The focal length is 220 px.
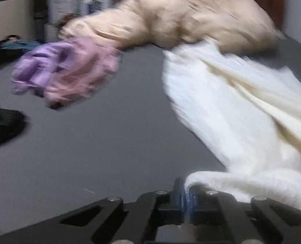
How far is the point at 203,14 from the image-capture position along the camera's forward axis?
72.5 cm

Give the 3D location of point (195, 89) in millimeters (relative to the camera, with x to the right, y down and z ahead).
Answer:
(85, -62, 412)

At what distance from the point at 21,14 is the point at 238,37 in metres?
2.267

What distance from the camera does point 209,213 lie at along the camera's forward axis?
94 millimetres

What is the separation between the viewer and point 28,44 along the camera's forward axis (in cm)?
174.6

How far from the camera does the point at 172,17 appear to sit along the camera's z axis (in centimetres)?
72.6

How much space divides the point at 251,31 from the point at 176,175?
26.68 inches

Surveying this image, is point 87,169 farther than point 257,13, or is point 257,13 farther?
point 257,13

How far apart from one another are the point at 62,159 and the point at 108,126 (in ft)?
0.312

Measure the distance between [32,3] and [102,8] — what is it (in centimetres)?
92.9

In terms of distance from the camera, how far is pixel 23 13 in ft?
6.232

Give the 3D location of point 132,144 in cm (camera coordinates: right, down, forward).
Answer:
(-2.4, 3.1, 30.1)

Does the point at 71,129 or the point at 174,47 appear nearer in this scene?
the point at 71,129

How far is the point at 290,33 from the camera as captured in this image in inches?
60.36

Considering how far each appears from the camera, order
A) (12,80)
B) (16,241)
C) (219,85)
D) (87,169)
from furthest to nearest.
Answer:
(12,80) > (219,85) > (87,169) > (16,241)

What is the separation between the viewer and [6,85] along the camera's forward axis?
1.696 ft

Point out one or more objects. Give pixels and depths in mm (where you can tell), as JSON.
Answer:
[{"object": "white fluffy garment", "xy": [243, 114]}, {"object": "grey bed", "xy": [94, 147], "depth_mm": 296}, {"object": "beige coat", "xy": [183, 13], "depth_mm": 730}, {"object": "purple clothes", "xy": [65, 70], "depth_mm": 427}]

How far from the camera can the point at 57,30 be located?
6.219 ft
